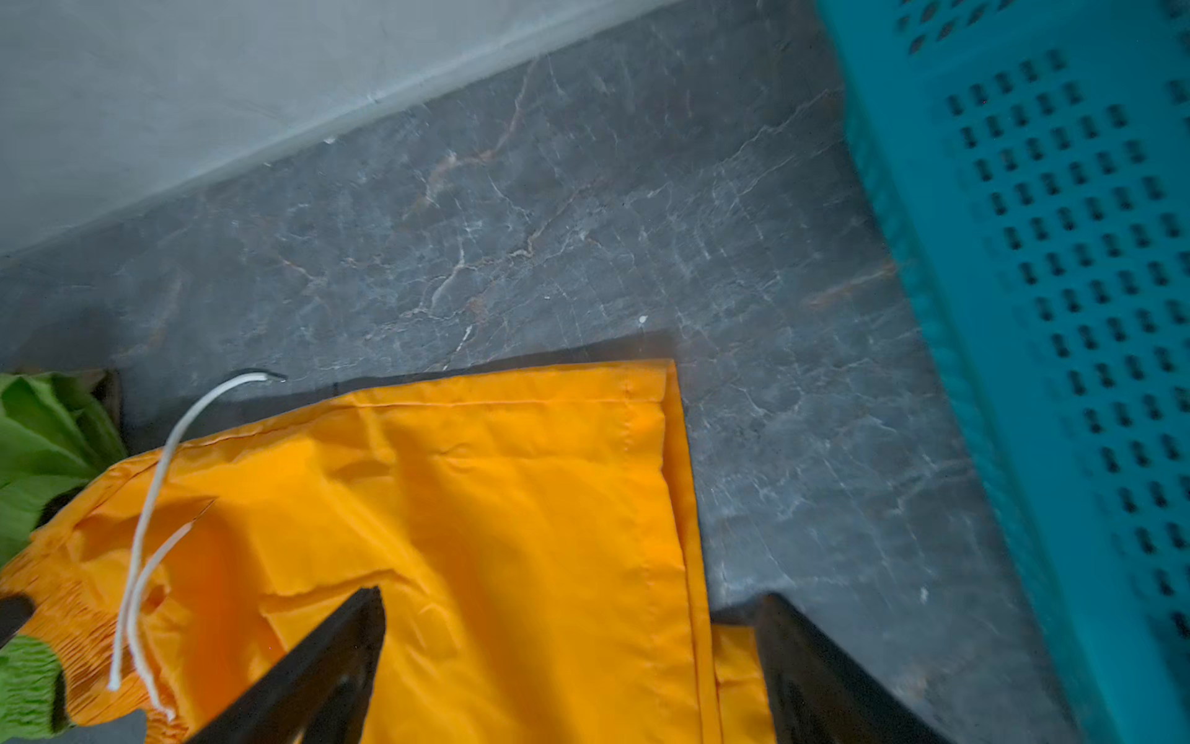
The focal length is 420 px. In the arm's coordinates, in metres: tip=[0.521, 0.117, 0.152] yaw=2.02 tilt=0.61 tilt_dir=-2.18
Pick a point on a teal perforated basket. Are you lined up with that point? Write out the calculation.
Teal perforated basket: at (1063, 257)
Spot straight below the gripper: (647, 490)
Offset right in the image ≈ 0.167 m
Offset up in the image ≈ 0.097 m
Image right, in the arm's axes = (cos(yaw), sin(yaw)) = (cos(2.02), sin(2.02)) = (-0.434, 0.901)
Image up, in the arm's axes = (-sin(yaw), cos(yaw)) = (-0.901, -0.434)
Move = offset right * image right + offset up * image up = 0.167 * (-0.434, 0.901) + 0.097 * (-0.901, -0.434) = (-0.160, 0.108) m
Target = tip + move = (0.521, 0.117) + (-0.160, 0.108) = (0.361, 0.225) m
Distance to move = sqrt((-0.160)^2 + 0.108^2) = 0.193 m
Lined up (within 0.02 m)? 0.193 >= 0.02, so no
